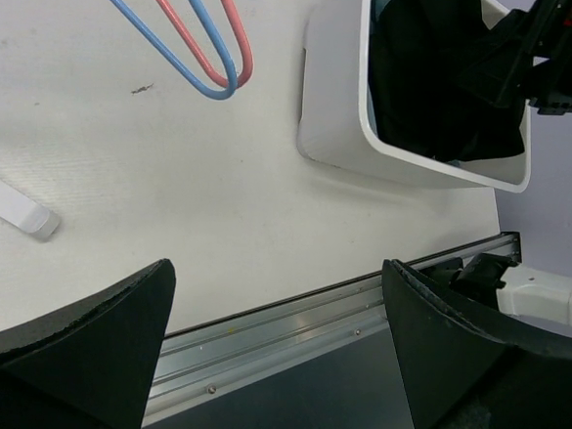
**Question:** Distance of the surface at (318, 25) from the lens, in cm? Number only.
**Answer:** 51.3

**Question:** How far does the camera sit from the surface at (520, 324), in cm? Number only.
**Answer:** 8.3

**Question:** Give me the depth of the surface at (145, 51). I need it in cm. Number only.
**Answer:** 45.8

**Question:** Which of the surface at (180, 154) and the surface at (95, 426) is the camera farther from?
**Answer:** surface at (180, 154)

**Question:** Estimate the camera's range to the surface at (273, 377). I need it in cm. Number only.
**Answer:** 51.4

